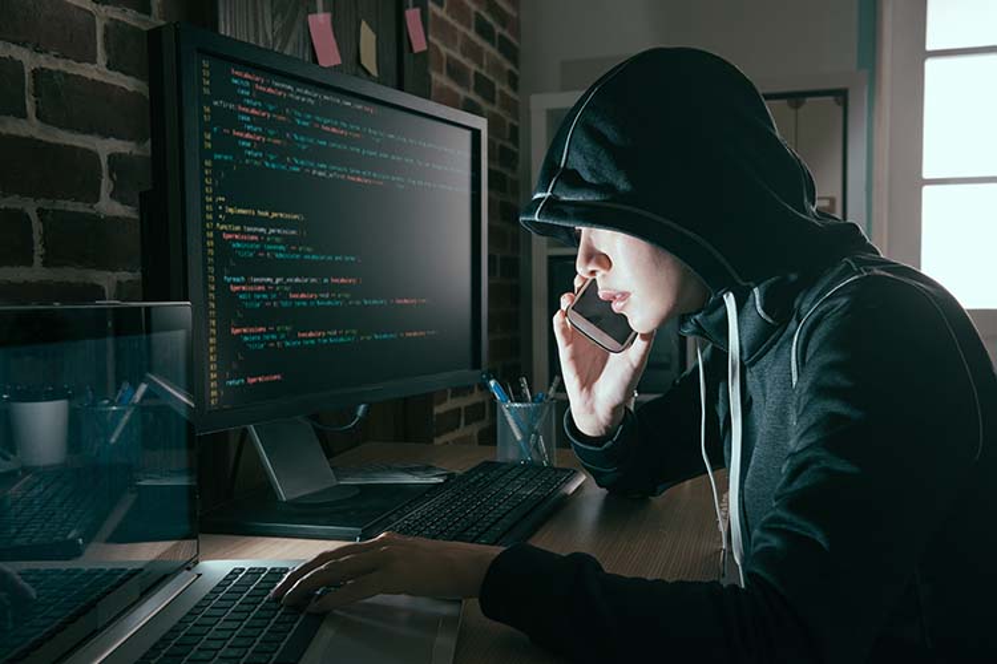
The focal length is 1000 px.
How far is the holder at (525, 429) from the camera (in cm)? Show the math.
Edges: (526, 402), (526, 462)
Real size ≈ 8.5 cm
Size in pixels = 462 - 402 = 60 px
Distance from the camera = focal length * real size / size in pixels = 1000 * 8.5 / 60 = 141.7 cm
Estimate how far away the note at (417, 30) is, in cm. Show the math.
Edges: (411, 7), (420, 53)
Real size ≈ 8.5 cm
Size in pixels = sqrt((420 - 411)^2 + (53 - 7)^2) = 47 px
Distance from the camera = focal length * real size / size in pixels = 1000 * 8.5 / 47 = 180.9 cm
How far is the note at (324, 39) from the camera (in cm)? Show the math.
Edges: (317, 12), (330, 67)
Real size ≈ 8.3 cm
Size in pixels = sqrt((330 - 317)^2 + (67 - 12)^2) = 57 px
Distance from the camera = focal length * real size / size in pixels = 1000 * 8.3 / 57 = 145.6 cm
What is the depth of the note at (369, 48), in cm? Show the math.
Edges: (367, 22), (370, 75)
Real size ≈ 8.8 cm
Size in pixels = sqrt((370 - 367)^2 + (75 - 22)^2) = 53 px
Distance from the camera = focal length * real size / size in pixels = 1000 * 8.8 / 53 = 166.0 cm
